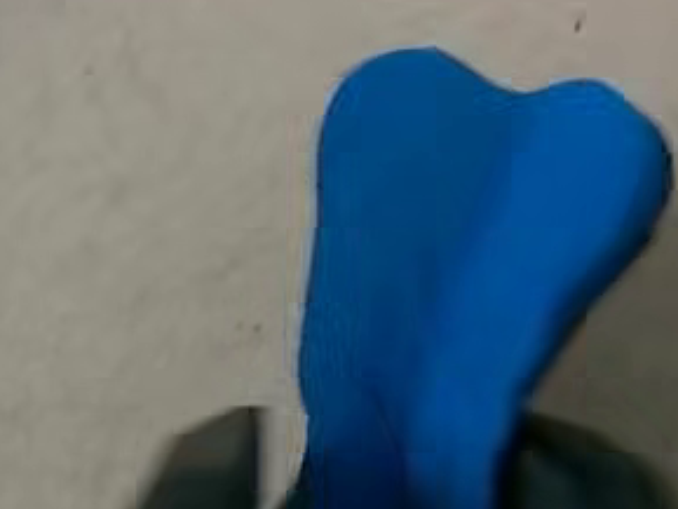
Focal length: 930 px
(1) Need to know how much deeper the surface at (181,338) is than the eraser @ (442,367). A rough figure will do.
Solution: Just about 40 millimeters.
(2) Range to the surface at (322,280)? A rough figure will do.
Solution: Maybe 98 millimeters.
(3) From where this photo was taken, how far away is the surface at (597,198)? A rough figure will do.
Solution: Estimated at 94 millimeters.
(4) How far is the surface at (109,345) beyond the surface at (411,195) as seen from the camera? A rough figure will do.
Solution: Depth difference is 37 millimeters.
